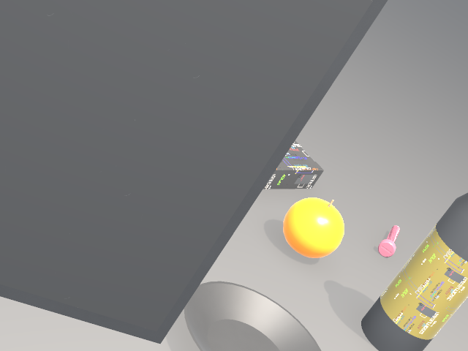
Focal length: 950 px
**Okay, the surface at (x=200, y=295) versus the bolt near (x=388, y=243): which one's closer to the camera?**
The closer one is the surface at (x=200, y=295).

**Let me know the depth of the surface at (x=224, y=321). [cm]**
It's 95.7 cm away.

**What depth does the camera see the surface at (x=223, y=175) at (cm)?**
66.9 cm.

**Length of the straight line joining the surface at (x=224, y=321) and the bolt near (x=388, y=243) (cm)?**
I get 38.2 cm.

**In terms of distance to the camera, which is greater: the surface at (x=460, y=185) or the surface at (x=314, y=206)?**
The surface at (x=460, y=185).

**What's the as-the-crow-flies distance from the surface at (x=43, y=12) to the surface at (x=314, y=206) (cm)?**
It's about 60.8 cm.

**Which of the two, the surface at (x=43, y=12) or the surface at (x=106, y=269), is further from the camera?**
The surface at (x=106, y=269).

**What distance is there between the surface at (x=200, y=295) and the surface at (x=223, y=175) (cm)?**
Estimated: 30.1 cm.

